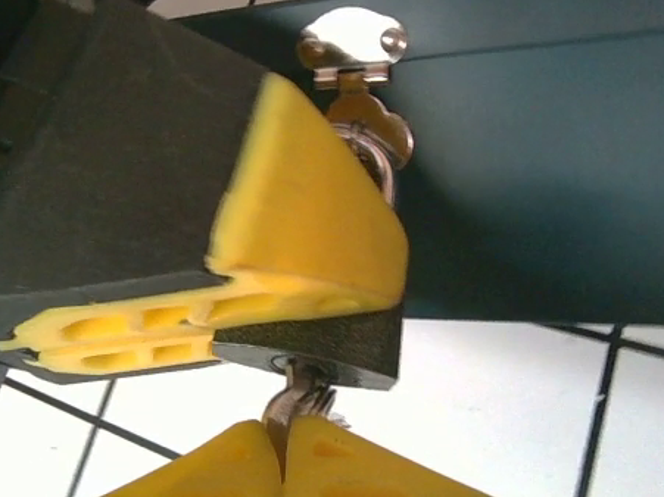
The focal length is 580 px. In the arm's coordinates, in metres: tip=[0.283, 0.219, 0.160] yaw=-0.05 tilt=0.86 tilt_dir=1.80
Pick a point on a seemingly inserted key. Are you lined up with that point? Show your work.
Seemingly inserted key: at (293, 409)
Going straight down, the gripper lands at: (401, 453)
Offset right in the image ≈ 0.002 m
Offset up in the image ≈ 0.007 m
Image right, in the arm's axes = (cos(yaw), sin(yaw)) = (cos(-0.05), sin(-0.05)) = (0.999, -0.050)
Image up, in the arm's axes = (-sin(yaw), cos(yaw)) = (0.050, 0.999)
Move = offset right · image right + offset up · image up = 0.002 · (0.999, -0.050) + 0.007 · (0.050, 0.999) = (0.002, 0.007) m
Target = tip + move = (0.283, 0.219) + (0.002, 0.007) = (0.285, 0.226) m
Length of the move = √(0.002² + 0.007²) = 0.007 m
Lined up (within 0.02 m)? 0.007 < 0.02, so yes
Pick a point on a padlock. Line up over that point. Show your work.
Padlock: at (317, 350)
Going straight down, the gripper lands at: (401, 453)
Offset right in the image ≈ 0.006 m, ignoring height (the point only appears left of the landing spot because of the viewpoint)
Offset up in the image ≈ 0.015 m
Image right, in the arm's axes = (cos(yaw), sin(yaw)) = (cos(-0.05), sin(-0.05)) = (0.999, -0.050)
Image up, in the arm's axes = (-sin(yaw), cos(yaw)) = (0.050, 0.999)
Move = offset right · image right + offset up · image up = 0.006 · (0.999, -0.050) + 0.015 · (0.050, 0.999) = (0.007, 0.015) m
Target = tip + move = (0.283, 0.219) + (0.007, 0.015) = (0.290, 0.234) m
Length of the move = √(0.007² + 0.015²) = 0.017 m
Already lined up (within 0.02 m)? 0.017 < 0.02, so yes
